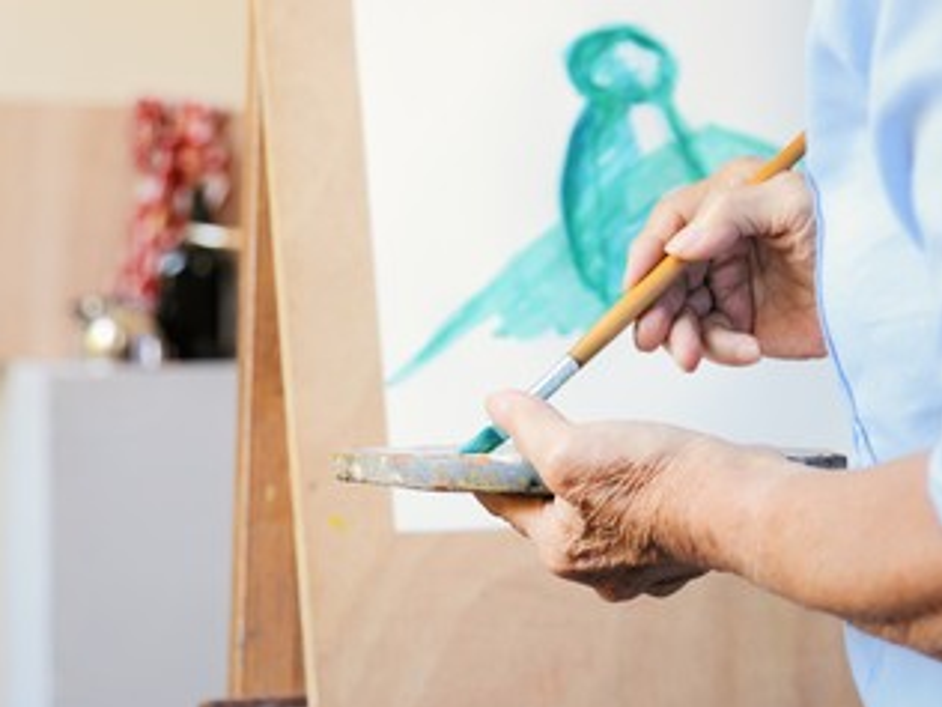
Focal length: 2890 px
> distance from the red decorative object @ (171,186) to the artist's palette @ (472,466)? Tell me briefly.
I get 7.4 feet.
> Whats the length of the artist's palette
Tell me briefly.
Probably 0.9 feet.
> Quick question, how long is the red decorative object @ (171,186)? Tell me briefly.
It's about 0.9 feet long.
> which one is more distant the dark object on shelf @ (198,293) or the artist's palette
Tell me briefly.
I think the dark object on shelf.
